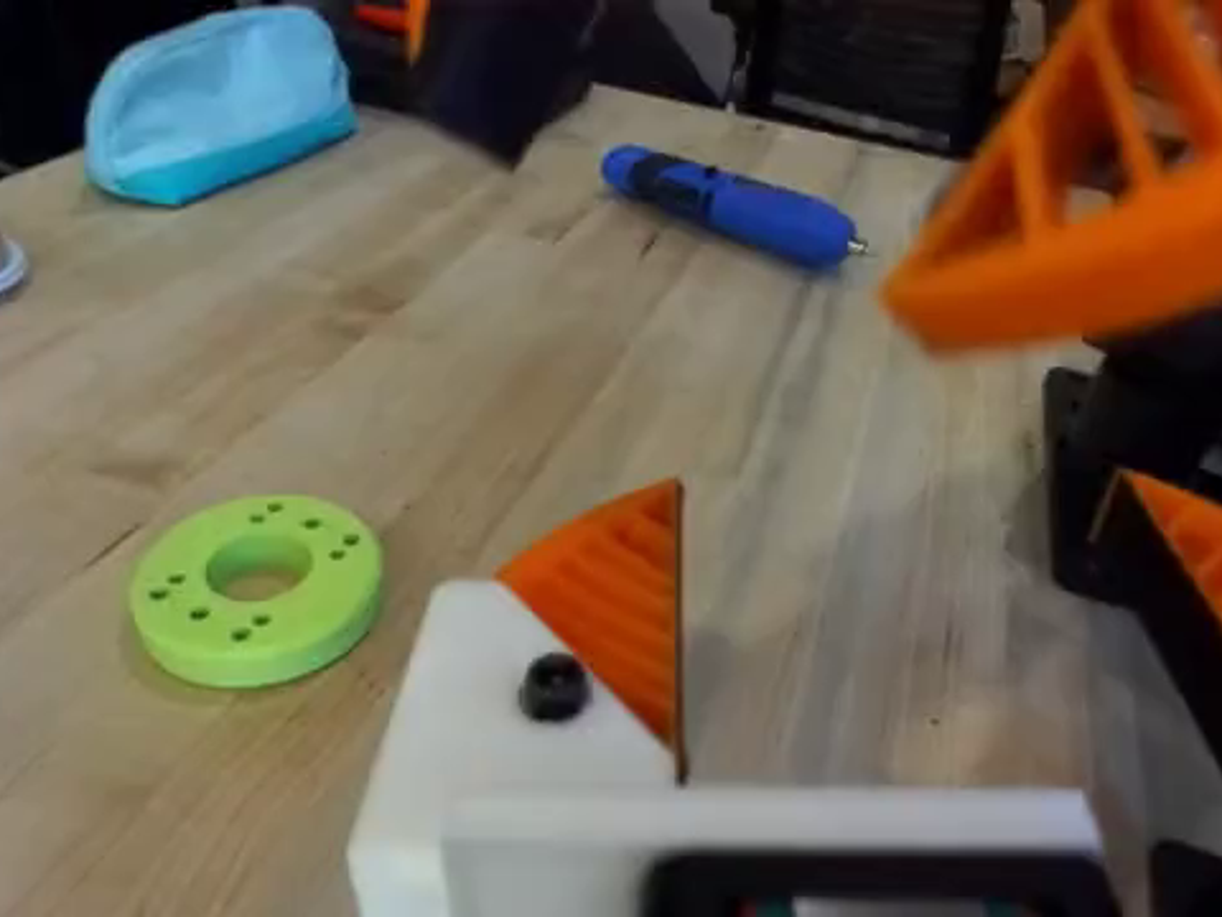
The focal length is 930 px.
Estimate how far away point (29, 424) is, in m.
0.429
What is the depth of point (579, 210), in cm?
69.7
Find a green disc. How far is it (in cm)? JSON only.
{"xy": [255, 587], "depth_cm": 36.2}
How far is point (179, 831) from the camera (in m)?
0.286
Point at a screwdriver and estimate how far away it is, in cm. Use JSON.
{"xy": [724, 207], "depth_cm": 66.5}
